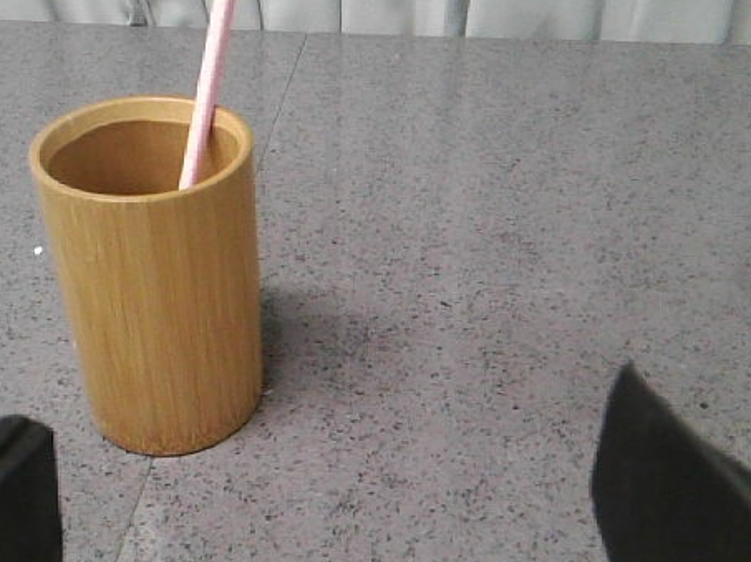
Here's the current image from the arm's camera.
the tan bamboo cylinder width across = 7.5 centimetres.
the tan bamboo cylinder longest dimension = 14.9 centimetres.
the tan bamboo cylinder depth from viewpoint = 28.8 centimetres.
